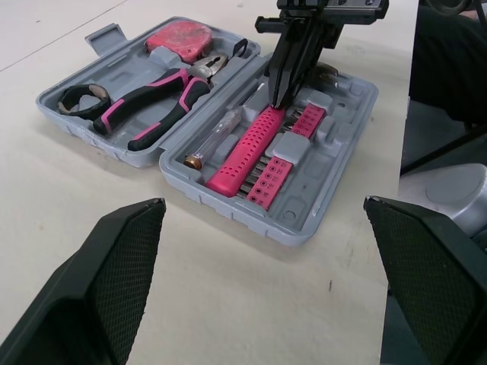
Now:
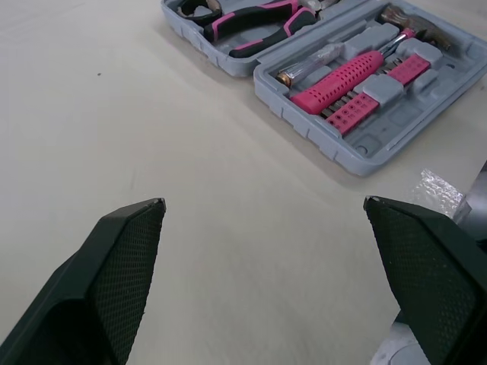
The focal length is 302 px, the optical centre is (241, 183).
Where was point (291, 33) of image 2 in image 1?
[188, 108]
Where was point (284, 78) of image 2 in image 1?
[193, 161]
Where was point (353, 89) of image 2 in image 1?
[264, 153]
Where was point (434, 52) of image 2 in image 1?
[325, 98]
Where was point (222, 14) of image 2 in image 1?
[111, 102]
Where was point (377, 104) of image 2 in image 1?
[291, 165]
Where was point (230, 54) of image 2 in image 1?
[129, 147]
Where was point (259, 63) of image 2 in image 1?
[163, 150]
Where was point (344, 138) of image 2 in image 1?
[269, 210]
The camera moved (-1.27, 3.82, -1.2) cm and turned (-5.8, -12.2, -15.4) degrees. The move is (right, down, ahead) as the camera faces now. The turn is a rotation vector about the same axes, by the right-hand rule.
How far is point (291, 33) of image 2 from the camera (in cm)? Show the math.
In image 1: (188, 108)
Lens distortion: small
Corrected for the turn = (188, 108) rotated by (5.8, 12.2, 15.4) degrees = (278, 72)
Disparity in y = 72 - 33 = 39 px
Pixels from centre = 72 - 183 = -111 px
Depth = (focal length * move down - pixels from centre * move ahead) / disparity = (302 * 3.82 - (-111) * (-1.2)) / 39 = (1153.64 - 133.2) / 39 = 1020.44 / 39 = 26.2 cm
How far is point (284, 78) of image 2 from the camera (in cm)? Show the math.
In image 1: (193, 161)
Lens distortion: small
Corrected for the turn = (193, 161) rotated by (5.8, 12.2, 15.4) degrees = (269, 127)
Disparity in y = 127 - 78 = 49 px
Pixels from centre = 127 - 183 = -56 px
Depth = (focal length * move down - pixels from centre * move ahead) / disparity = (302 * 3.82 - (-56) * (-1.2)) / 49 = (1153.64 - 67.2) / 49 = 1086.44 / 49 = 22.2 cm
